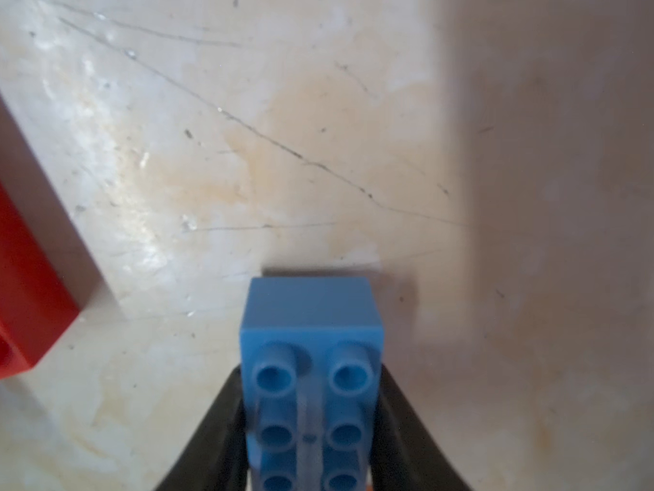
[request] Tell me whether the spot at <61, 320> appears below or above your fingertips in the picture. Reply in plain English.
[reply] In the picture, the spot at <61, 320> is above the fingertips.
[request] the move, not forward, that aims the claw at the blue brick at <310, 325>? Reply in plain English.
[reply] I'd say 0.1 centimetres right and 3.4 centimetres up.
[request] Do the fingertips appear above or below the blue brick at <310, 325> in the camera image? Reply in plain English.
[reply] The fingertips appear below the blue brick at <310, 325> in the camera image.
